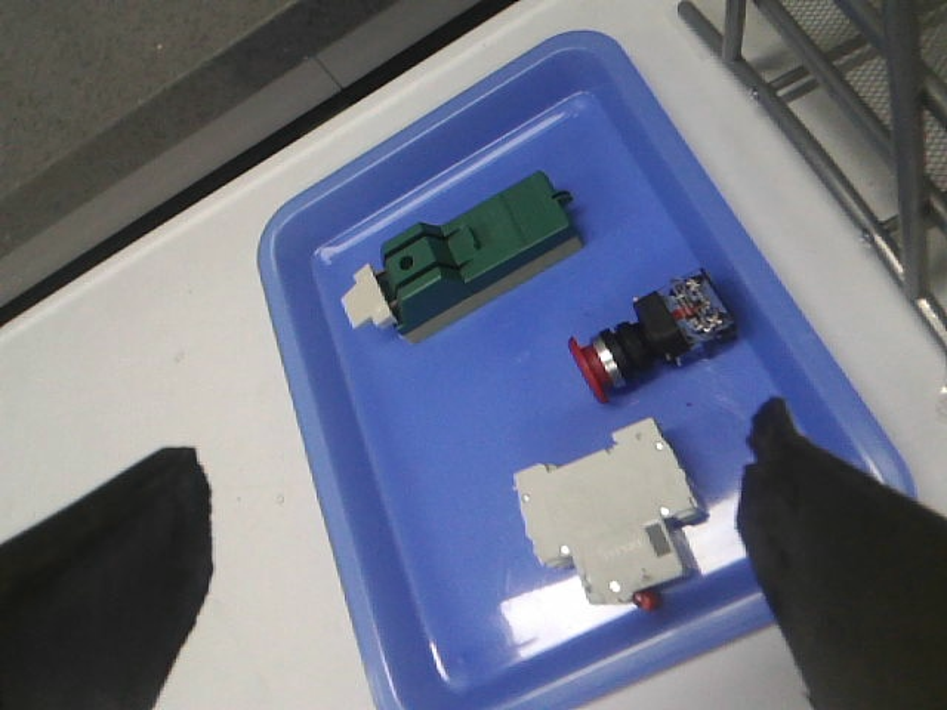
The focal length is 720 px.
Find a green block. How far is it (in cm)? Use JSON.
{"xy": [446, 269], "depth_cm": 39.9}
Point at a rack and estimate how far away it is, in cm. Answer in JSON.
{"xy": [903, 111], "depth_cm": 25.0}
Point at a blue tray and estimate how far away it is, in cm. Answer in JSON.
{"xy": [419, 432], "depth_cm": 41.8}
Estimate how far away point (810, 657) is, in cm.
9.0
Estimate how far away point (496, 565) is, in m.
0.37
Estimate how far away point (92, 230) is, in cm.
55.8
